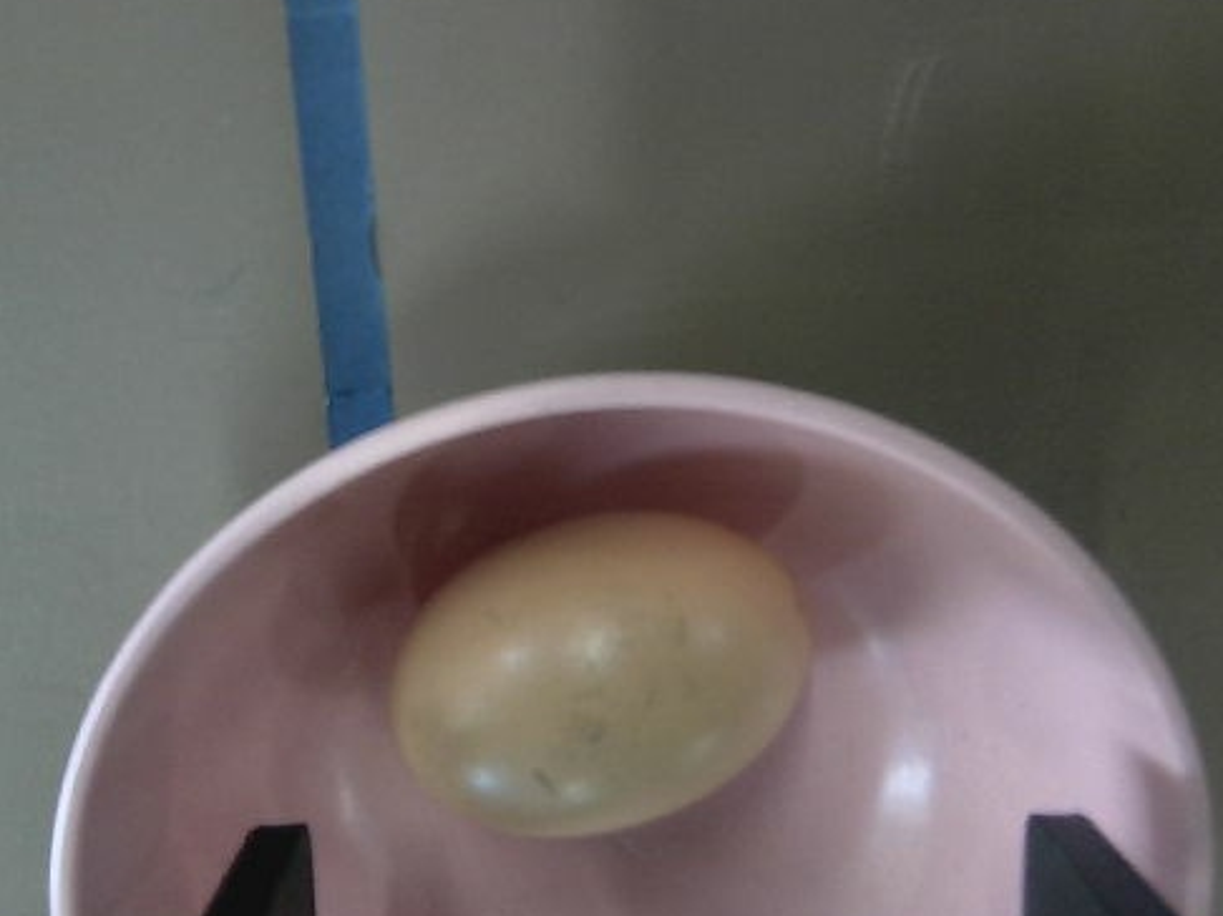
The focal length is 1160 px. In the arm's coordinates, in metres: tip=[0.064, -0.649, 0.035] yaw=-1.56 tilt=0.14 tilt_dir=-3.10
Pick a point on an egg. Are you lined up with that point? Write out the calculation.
Egg: at (607, 665)
Where the gripper would land: (656, 838)
Offset right in the picture ≈ -0.007 m
Offset up in the picture ≈ 0.028 m
Picture right, in the arm's axes = (cos(yaw), sin(yaw)) = (cos(-1.56), sin(-1.56)) = (0.011, -1.000)
Picture up, in the arm's axes = (-sin(yaw), cos(yaw)) = (1.000, 0.011)
Move = offset right × picture right + offset up × picture up = -0.007 × (0.011, -1.000) + 0.028 × (1.000, 0.011) = (0.028, 0.007) m
Goal = tip + move = (0.064, -0.649) + (0.028, 0.007) = (0.092, -0.642) m
Length of the move = √(0.028² + 0.007²) = 0.029 m
Lined up (within 0.02 m)? 0.029 ≥ 0.02, so no
